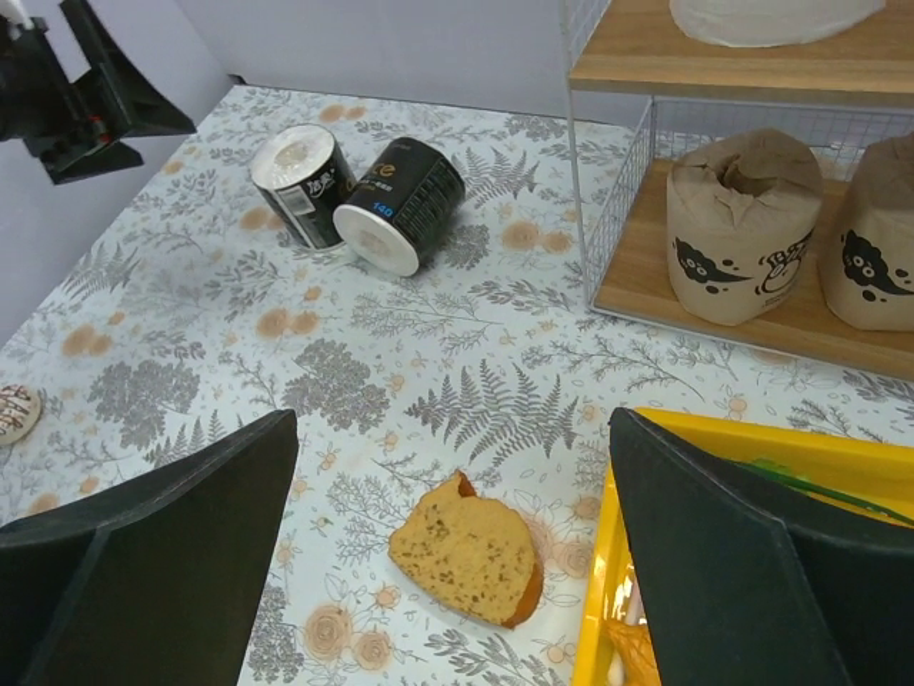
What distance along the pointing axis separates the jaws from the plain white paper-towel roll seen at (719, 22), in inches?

Roughly 9.2 inches ahead of the tips.

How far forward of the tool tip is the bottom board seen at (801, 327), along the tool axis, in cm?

Approx. 22.3 centimeters.

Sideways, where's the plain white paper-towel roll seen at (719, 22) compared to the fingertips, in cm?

About 13.5 centimeters to the right, I think.

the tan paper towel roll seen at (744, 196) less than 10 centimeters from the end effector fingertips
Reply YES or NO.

NO

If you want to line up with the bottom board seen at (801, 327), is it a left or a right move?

Right!

